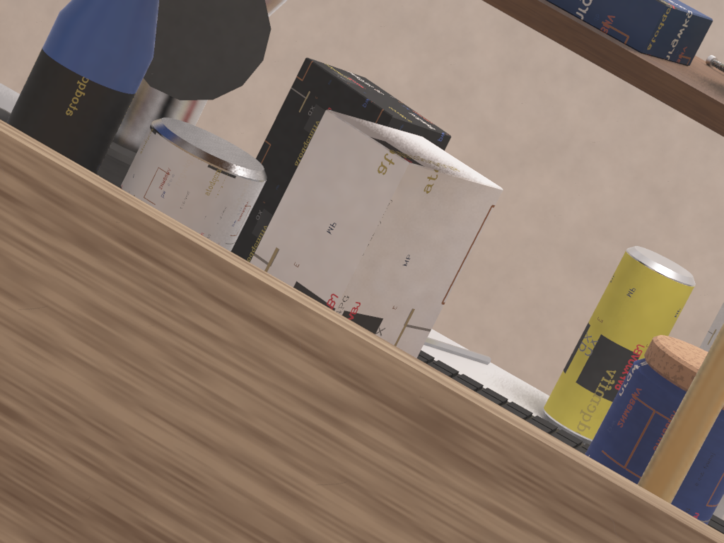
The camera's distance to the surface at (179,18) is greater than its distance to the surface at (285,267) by 0.4 meters.
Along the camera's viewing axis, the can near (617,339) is 2.1 meters out.
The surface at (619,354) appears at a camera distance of 2.1 meters.
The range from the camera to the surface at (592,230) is 4.6 meters.
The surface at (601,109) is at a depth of 4.6 meters.
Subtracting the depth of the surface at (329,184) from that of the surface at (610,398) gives 0.4 meters.
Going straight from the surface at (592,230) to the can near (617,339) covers 2.5 meters.
